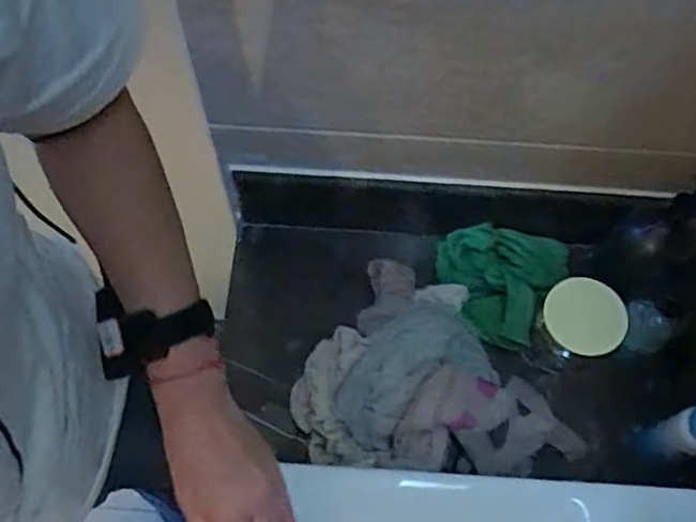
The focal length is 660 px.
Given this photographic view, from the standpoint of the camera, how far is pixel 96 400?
501mm

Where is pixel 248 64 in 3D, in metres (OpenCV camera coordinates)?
(-0.091, -0.180, 0.608)

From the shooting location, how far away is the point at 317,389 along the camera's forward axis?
689 mm

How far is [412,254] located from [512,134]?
207 mm

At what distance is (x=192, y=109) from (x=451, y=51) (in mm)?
253

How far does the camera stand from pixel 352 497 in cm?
57.3

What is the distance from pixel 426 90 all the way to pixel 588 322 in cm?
29.4

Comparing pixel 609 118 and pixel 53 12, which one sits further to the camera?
pixel 609 118

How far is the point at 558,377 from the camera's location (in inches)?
29.53

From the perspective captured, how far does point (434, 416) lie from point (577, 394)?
8.38 inches

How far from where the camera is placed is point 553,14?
539 millimetres

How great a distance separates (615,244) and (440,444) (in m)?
0.316

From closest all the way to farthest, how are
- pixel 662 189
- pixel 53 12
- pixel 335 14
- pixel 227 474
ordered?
pixel 53 12 → pixel 227 474 → pixel 335 14 → pixel 662 189

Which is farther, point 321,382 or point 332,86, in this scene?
point 321,382

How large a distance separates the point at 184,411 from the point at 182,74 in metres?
0.310

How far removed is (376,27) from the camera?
21.57 inches

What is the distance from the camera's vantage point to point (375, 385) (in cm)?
66.0

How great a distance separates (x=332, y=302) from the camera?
0.778 m

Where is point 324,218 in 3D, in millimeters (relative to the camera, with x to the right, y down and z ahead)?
(-28, -51, 808)

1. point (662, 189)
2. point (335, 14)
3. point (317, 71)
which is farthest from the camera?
point (662, 189)

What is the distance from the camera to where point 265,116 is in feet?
2.177

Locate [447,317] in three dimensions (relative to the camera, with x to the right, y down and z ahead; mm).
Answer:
(107, 61, 717)

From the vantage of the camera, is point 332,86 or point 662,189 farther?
point 662,189
